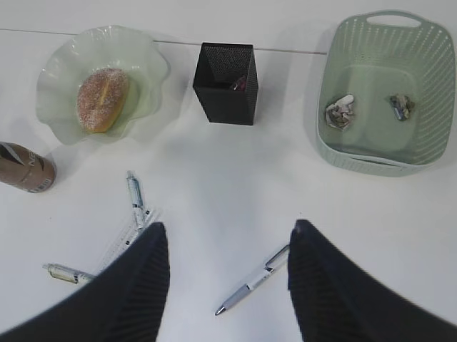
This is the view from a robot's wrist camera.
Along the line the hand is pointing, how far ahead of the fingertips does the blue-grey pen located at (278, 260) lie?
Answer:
Still 26.5 centimeters.
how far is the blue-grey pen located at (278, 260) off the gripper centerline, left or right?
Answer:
Roughly 7.3 centimeters to the right.
